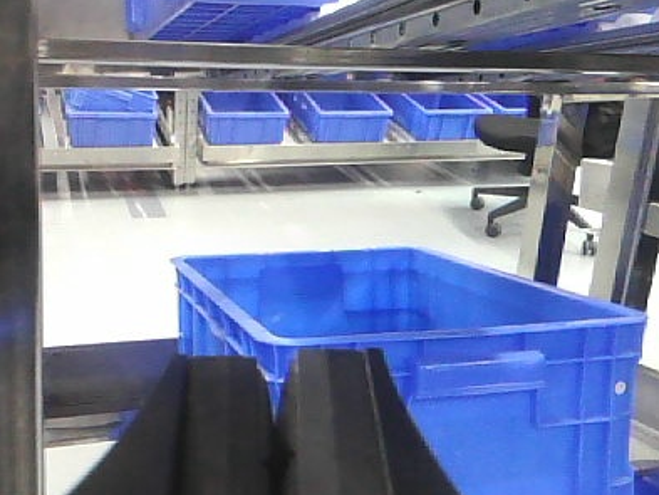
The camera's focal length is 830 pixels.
From the blue crate at <461, 353> to point <188, 296> it is 322 mm.
From point <609, 190> to point <366, 408> it is 993 mm.
From point <4, 158> to point <542, 197> it is 919 mm.
From point <602, 487> to point <327, 378> it is 639 mm.
The blue crate at <461, 353> appears at a camera distance of 621 mm.
As far as I can tell, point <327, 378> is 110 mm from the camera.
